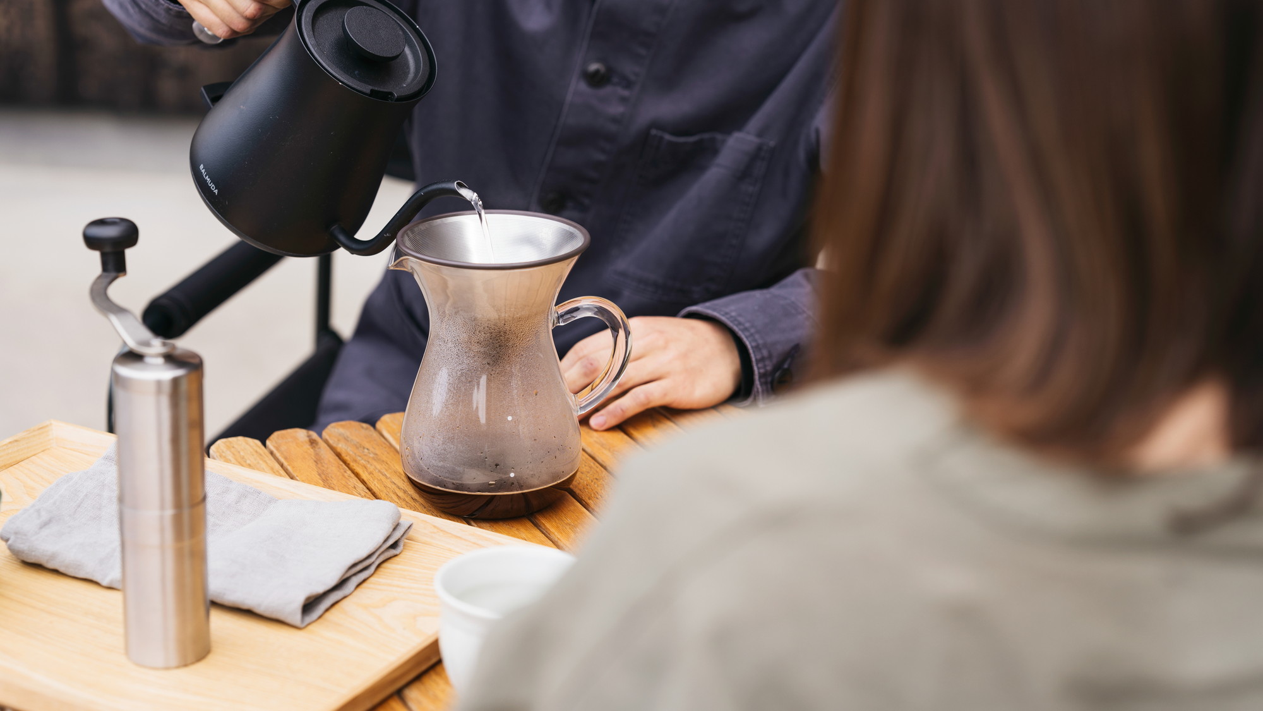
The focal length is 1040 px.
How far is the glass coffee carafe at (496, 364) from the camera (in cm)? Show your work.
Endpoints: (510, 211), (510, 516)
Real size ≈ 22.7 cm
Size in pixels = 516 − 211 = 305 px
Depth = focal length × real size ÷ size in pixels = 1040 × 22.7 ÷ 305 = 77.4 cm
